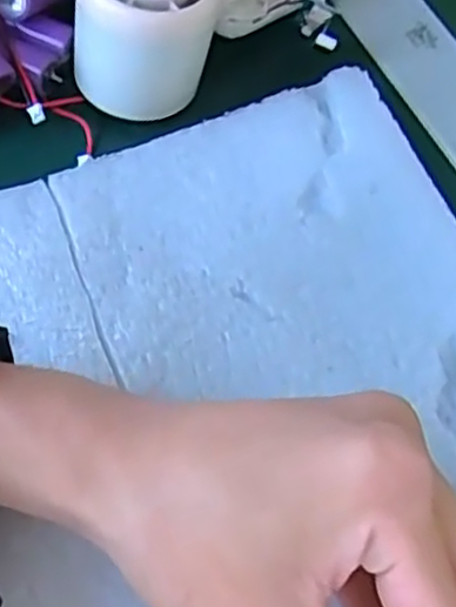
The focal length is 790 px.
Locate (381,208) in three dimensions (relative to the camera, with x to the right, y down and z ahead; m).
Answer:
(0.059, -0.037, 0.315)

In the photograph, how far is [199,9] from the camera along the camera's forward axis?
29.9 cm

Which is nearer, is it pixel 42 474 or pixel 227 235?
pixel 42 474

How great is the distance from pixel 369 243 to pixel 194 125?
3.40 inches

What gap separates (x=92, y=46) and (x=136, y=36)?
0.022 m

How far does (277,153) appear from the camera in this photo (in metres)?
0.321

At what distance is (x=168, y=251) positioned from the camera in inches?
11.71

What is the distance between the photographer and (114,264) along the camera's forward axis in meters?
0.292

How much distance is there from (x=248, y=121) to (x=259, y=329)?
0.302 ft

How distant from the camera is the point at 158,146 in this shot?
32.2cm

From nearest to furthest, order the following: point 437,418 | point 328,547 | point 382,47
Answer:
point 328,547, point 437,418, point 382,47

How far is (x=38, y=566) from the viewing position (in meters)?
0.245

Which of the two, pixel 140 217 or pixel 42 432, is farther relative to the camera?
pixel 140 217

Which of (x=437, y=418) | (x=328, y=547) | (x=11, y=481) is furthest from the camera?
(x=437, y=418)

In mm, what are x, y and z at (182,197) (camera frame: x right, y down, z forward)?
(-18, -42, 308)

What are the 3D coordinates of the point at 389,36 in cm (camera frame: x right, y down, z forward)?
(7.4, -12.4, 37.7)

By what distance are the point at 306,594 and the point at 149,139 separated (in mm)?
201

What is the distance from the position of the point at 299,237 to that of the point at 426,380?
0.070 m

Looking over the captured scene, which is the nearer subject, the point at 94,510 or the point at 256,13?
the point at 94,510

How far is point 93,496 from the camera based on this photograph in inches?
7.64

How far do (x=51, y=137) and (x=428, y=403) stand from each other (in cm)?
18.2

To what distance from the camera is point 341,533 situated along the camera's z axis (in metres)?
0.180

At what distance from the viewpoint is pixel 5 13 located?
0.320 meters
